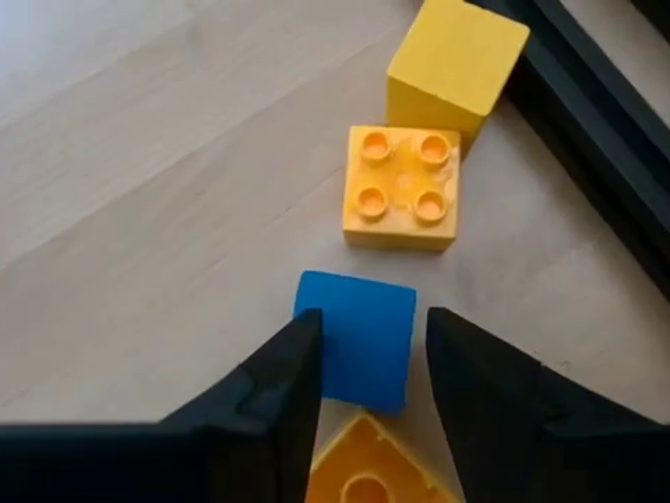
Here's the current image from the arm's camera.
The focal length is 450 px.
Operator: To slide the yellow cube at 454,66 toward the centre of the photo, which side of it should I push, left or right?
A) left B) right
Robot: B) right
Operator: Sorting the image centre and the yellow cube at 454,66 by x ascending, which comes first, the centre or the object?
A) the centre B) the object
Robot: A) the centre
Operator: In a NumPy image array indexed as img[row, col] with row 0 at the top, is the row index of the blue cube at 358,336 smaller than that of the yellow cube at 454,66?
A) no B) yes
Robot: A) no
